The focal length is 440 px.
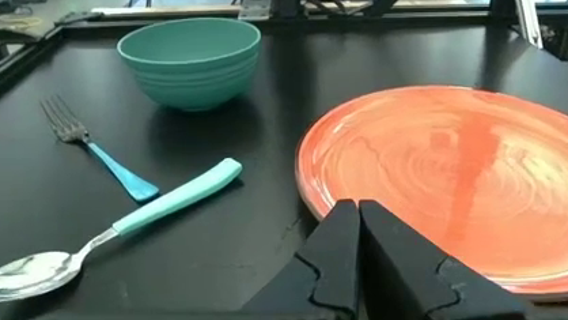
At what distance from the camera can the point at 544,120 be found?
0.385m

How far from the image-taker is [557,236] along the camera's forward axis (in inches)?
11.09

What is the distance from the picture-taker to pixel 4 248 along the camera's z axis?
333mm

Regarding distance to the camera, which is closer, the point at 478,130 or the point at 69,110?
the point at 478,130

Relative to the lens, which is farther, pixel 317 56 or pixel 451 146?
pixel 317 56

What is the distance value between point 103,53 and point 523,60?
58.8 centimetres

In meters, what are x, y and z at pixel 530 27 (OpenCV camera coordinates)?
(0.365, -0.195, 0.615)

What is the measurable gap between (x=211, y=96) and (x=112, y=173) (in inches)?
4.83

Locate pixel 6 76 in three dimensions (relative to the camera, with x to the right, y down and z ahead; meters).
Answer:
(-0.354, -0.107, 0.587)

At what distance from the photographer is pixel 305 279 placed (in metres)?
0.067

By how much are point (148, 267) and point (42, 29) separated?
550 millimetres

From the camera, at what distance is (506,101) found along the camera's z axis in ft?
1.352

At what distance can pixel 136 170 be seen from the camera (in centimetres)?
40.2

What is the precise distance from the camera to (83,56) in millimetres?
648

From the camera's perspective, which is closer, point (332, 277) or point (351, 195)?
point (332, 277)

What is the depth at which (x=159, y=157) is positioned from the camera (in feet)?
1.372

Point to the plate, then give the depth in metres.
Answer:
[478,181], 0.342 metres

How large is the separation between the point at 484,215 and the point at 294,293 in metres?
0.286
